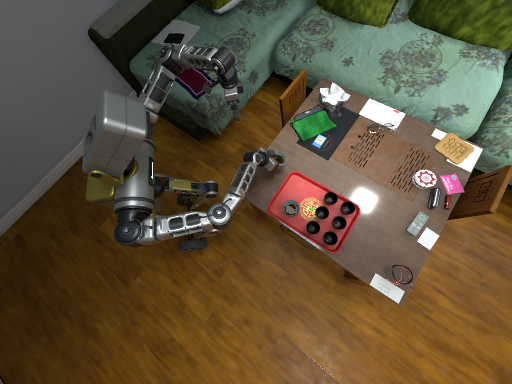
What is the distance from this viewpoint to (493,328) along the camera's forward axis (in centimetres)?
128.6

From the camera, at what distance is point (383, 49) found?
1.459 metres

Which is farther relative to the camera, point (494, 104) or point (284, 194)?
point (494, 104)

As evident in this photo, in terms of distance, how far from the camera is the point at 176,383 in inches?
54.34

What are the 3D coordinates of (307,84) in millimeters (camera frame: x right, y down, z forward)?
(416, -867, 1684)

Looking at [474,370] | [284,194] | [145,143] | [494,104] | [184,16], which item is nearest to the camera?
[145,143]

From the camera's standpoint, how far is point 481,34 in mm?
1339

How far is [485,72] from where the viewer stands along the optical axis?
4.329 ft

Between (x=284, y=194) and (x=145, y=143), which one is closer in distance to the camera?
(x=145, y=143)

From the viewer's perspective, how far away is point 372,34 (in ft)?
4.981

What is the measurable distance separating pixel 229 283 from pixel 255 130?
4.334 ft

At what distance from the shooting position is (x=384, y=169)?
1.052m

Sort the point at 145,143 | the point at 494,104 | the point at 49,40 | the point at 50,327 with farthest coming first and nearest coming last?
the point at 50,327, the point at 49,40, the point at 494,104, the point at 145,143

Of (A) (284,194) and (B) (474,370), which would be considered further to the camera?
(B) (474,370)

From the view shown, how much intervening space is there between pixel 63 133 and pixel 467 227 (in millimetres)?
3322

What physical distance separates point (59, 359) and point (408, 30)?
3.448m

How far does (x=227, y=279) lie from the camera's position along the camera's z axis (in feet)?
5.086

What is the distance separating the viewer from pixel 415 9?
146.7 cm

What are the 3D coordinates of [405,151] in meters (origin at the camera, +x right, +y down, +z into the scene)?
(0.766, -0.208, 1.070)

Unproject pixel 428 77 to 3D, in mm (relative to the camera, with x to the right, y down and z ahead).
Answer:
(1125, -747, 1362)

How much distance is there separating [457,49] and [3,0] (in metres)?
2.868

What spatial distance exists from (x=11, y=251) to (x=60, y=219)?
1.556 feet

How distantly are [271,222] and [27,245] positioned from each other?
84.20 inches
